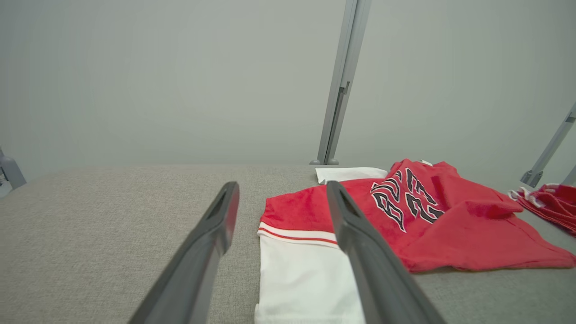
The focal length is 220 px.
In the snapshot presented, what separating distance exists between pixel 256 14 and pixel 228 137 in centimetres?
34.3

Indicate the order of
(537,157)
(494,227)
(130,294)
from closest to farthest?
1. (130,294)
2. (494,227)
3. (537,157)

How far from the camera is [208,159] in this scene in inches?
27.84

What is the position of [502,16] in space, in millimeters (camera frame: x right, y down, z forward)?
(653, -430, 635)

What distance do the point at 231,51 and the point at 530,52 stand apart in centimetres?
96.9

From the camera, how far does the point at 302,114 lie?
0.69 meters

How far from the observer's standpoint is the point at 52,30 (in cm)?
48.3

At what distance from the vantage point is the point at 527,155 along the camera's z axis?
2.973ft

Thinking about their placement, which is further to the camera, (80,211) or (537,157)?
(537,157)

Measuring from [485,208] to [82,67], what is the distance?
0.89 meters

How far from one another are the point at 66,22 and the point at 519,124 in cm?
146.4

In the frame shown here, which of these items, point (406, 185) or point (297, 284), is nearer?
point (297, 284)

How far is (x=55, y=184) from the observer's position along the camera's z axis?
33.2 cm

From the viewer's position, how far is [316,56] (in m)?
0.62

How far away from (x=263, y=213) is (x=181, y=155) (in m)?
0.51

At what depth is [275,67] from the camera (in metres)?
0.61

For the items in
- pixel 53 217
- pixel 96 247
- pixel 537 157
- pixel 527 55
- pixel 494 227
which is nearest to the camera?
pixel 96 247

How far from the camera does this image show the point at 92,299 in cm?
18.2

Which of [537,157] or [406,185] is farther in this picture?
[537,157]

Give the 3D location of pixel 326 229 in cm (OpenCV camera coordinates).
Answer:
(4.4, 8.2, 25.4)

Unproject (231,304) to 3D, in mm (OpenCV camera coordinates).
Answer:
(-49, 127, 191)

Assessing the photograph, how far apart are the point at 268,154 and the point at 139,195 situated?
1.472 ft

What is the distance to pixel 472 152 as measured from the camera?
0.86 metres
